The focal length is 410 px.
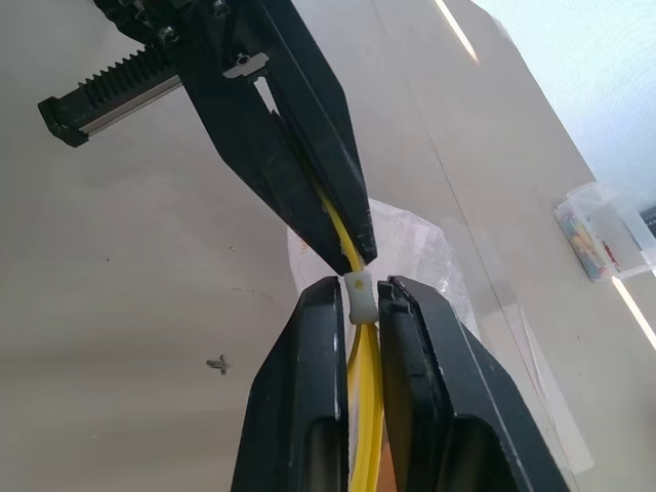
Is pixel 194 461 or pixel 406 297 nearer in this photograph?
pixel 406 297

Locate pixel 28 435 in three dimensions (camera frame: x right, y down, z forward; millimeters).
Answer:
(-84, 54, 114)

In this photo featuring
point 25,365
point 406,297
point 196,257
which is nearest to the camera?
point 406,297

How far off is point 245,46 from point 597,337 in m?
0.391

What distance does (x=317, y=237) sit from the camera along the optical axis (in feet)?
0.330

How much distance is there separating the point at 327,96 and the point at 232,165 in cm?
2.9

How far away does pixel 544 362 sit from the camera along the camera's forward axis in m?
0.288

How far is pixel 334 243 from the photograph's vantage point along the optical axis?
0.101 m

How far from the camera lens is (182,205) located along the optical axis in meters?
0.176

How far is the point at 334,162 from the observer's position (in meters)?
0.097

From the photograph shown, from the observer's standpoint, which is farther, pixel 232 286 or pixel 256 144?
pixel 232 286

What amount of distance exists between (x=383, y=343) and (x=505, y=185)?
1.241ft

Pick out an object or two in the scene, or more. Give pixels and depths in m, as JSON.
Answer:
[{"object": "small white slider", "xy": [359, 288], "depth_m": 0.091}]

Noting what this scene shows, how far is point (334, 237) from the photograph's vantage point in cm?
10.0

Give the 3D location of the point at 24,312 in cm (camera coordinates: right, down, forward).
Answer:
(-9.5, 2.1, 12.7)

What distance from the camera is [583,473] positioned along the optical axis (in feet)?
0.826

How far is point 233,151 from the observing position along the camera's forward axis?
3.94 inches

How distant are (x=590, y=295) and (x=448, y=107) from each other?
0.237m
